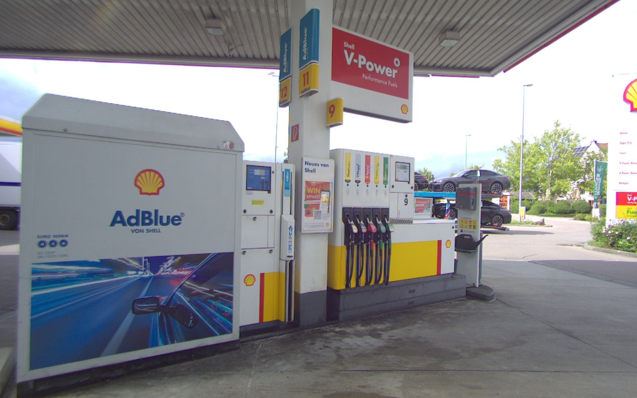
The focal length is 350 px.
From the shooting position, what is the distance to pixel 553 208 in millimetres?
50158

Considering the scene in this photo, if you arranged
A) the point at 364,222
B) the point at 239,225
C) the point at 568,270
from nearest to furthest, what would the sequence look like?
the point at 239,225 < the point at 364,222 < the point at 568,270

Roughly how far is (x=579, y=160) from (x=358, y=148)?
72119 mm

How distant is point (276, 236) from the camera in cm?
400

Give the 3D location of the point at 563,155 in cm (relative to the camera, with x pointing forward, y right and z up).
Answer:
(5796, 4030, 684)

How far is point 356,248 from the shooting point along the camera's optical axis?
15.3 feet

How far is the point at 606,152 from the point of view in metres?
15.2

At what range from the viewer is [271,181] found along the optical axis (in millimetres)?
3985

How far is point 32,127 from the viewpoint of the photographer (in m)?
2.69

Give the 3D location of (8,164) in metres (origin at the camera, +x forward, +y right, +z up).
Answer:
(2.58, -2.27, 0.24)

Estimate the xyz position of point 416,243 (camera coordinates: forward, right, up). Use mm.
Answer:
(5221, 1462, -636)

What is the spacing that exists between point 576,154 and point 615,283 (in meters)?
68.0

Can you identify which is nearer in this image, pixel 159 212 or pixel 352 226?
pixel 159 212

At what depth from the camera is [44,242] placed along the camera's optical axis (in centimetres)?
274

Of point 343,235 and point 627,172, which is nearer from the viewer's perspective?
point 343,235

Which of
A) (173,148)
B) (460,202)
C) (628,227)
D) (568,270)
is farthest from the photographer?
(628,227)

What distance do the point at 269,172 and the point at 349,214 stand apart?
4.01 feet

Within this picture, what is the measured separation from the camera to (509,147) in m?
69.7

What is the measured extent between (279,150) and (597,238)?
1654 centimetres

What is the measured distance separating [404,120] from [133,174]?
3.77 metres

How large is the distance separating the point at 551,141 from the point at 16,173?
228 feet

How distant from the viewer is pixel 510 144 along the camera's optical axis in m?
71.0

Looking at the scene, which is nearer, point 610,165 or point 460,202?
point 460,202
